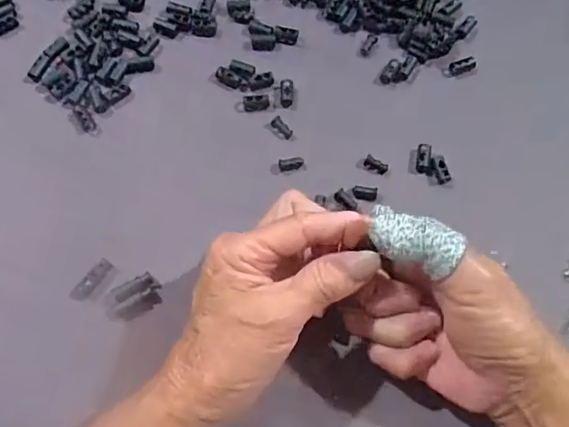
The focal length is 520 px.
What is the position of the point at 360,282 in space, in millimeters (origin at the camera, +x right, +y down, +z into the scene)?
(37, 33, 251)

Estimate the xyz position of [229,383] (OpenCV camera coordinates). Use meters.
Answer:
(-0.025, 0.078, 0.236)

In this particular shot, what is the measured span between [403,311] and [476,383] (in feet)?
0.162

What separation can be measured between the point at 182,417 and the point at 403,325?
0.386 feet

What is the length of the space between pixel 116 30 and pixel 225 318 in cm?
24.9

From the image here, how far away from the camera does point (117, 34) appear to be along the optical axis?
1.244 ft

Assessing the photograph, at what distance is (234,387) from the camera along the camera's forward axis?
9.31 inches

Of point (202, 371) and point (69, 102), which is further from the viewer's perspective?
point (69, 102)

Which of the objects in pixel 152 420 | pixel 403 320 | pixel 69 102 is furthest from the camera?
pixel 69 102

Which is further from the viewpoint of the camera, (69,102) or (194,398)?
(69,102)

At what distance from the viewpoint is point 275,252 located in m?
0.256

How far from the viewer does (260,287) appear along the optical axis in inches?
9.86

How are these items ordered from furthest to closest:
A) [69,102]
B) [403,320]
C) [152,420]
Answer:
[69,102] > [403,320] > [152,420]

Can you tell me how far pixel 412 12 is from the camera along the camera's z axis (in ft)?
1.297

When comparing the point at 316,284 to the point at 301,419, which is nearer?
the point at 316,284

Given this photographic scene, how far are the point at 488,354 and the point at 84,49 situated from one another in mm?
329

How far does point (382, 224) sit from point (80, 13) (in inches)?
11.54

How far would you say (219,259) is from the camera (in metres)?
0.256

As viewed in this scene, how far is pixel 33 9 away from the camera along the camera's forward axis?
393 millimetres

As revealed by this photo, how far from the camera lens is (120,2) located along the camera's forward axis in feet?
1.286

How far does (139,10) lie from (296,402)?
0.994 ft

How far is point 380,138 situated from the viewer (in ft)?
1.544

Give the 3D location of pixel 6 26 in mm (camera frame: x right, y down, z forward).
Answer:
(-206, -139, 384)
